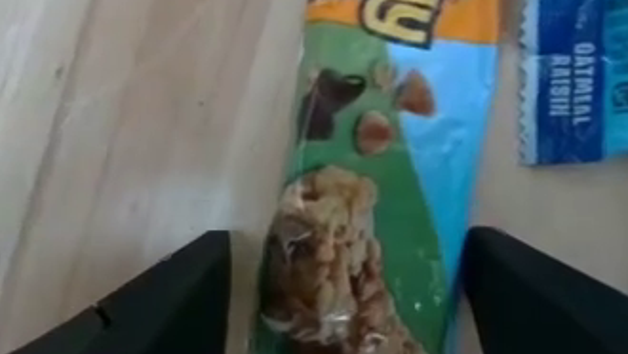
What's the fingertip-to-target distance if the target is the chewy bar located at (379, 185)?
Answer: 0.6 inches
